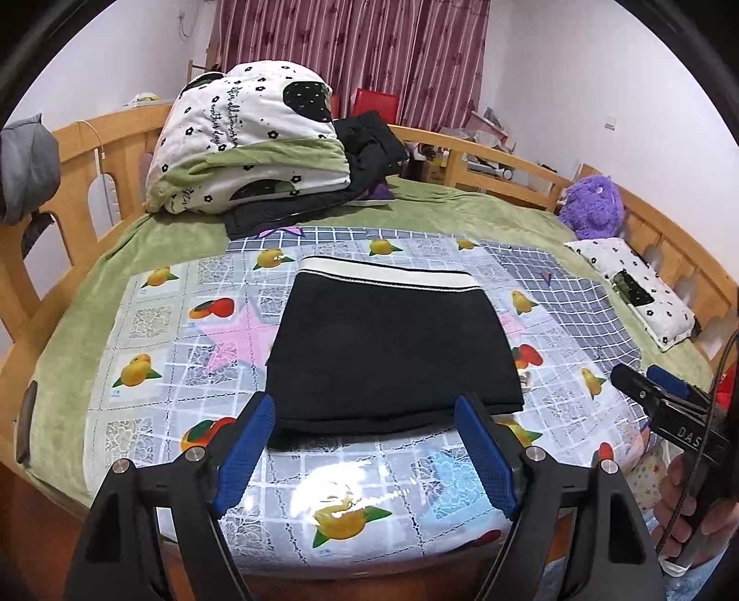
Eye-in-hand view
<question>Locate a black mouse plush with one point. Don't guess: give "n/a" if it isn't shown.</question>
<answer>n/a</answer>
<question>Locate the folded black pants and estimate the distance from the camera (centimeters). Don't guess: give "n/a" if it isn't shown.</question>
<answer>(393, 352), 35.9 cm</answer>
